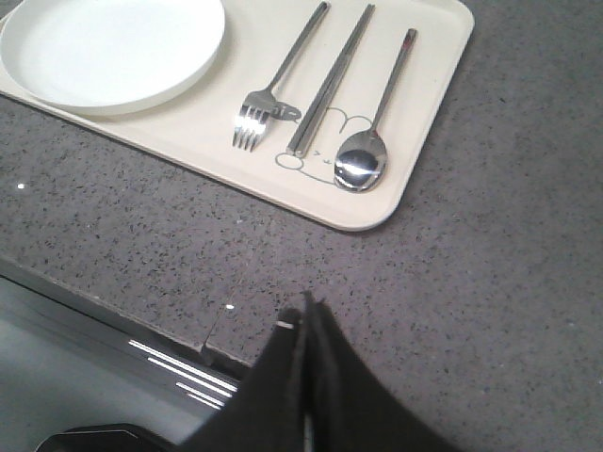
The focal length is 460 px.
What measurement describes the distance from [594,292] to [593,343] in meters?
0.034

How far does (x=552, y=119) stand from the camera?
0.370 m

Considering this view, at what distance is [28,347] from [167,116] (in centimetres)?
90.5

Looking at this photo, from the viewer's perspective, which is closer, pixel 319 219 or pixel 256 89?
pixel 319 219

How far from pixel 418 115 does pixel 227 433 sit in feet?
1.113

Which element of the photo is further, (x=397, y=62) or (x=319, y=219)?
(x=397, y=62)

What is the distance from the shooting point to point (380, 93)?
1.257 feet

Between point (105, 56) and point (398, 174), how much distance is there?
0.266 meters

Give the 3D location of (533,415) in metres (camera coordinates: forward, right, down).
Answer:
(0.258, 0.130, 0.111)

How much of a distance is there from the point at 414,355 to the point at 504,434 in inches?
2.37

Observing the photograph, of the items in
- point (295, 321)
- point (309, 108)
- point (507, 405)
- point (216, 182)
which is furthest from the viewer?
point (309, 108)

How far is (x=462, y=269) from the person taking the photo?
30.3 cm

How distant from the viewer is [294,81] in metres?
0.389

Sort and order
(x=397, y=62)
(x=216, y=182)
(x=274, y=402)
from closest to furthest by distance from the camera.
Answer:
1. (x=274, y=402)
2. (x=216, y=182)
3. (x=397, y=62)

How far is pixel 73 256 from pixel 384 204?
21.1cm

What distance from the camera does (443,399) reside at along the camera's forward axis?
26.2 cm

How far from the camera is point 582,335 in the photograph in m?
0.281

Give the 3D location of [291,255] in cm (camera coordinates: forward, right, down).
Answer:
(30.8, -0.5, 2.7)

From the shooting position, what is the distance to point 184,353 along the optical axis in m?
0.297

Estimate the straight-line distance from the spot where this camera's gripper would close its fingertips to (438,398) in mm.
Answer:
179

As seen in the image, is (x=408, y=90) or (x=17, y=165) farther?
(x=408, y=90)

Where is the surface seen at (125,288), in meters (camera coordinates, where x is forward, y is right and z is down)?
(0.294, -0.109, 0.046)

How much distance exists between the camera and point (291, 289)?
0.295 m

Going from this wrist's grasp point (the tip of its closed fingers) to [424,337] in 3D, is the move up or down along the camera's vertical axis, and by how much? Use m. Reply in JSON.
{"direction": "down", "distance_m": 0.042}

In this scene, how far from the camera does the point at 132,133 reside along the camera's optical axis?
0.358 metres

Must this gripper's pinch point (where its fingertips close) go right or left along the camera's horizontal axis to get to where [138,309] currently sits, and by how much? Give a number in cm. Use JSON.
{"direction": "left", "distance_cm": 10.2}

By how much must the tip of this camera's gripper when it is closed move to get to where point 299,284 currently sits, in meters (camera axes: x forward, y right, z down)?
(0.181, -0.003, 0.013)
